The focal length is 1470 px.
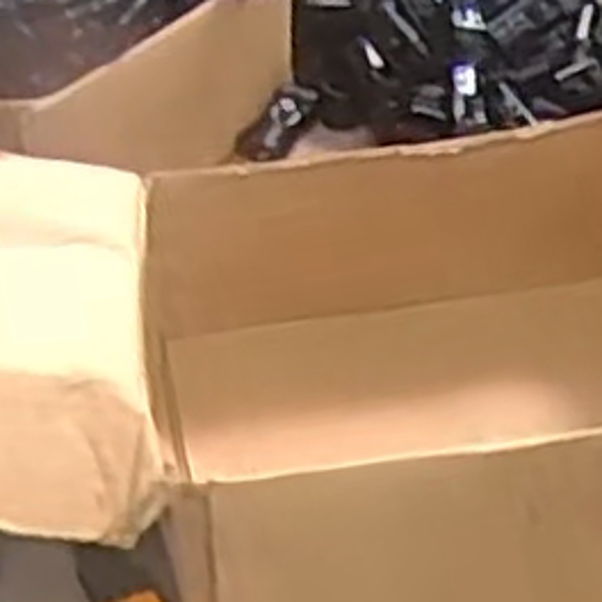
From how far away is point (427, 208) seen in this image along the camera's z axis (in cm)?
93.9

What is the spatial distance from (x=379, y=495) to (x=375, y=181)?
11.63 inches

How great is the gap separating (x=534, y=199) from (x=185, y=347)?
0.803 feet

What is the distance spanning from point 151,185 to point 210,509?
26.2 cm

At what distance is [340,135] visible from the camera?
1163 mm

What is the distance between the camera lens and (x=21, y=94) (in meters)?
0.96

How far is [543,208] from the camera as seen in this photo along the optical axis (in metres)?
0.95

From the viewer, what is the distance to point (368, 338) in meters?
0.99

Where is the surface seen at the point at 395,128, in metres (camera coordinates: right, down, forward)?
(0.074, -0.134, 1.135)

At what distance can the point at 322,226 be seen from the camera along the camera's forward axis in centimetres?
93.0

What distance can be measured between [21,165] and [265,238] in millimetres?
161

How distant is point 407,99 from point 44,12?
0.30 m

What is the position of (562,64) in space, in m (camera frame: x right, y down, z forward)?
(0.203, -0.183, 1.129)

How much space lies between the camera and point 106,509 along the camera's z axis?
69.4 centimetres

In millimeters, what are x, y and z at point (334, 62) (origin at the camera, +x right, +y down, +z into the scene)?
(27, -196, 1199)

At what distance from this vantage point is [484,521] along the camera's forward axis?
26.56 inches

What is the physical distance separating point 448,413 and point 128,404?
249mm

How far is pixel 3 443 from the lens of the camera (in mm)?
701
